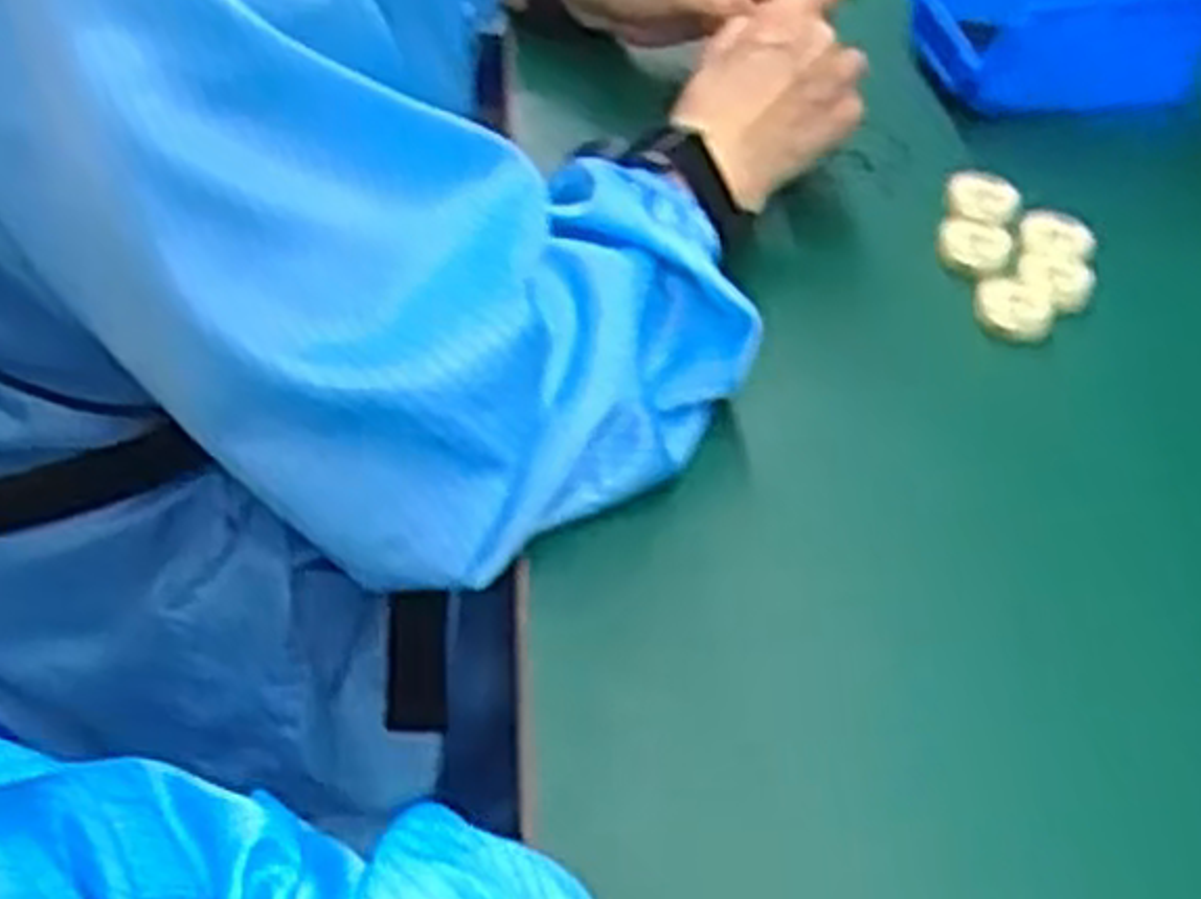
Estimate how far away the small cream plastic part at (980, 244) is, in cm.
73.5
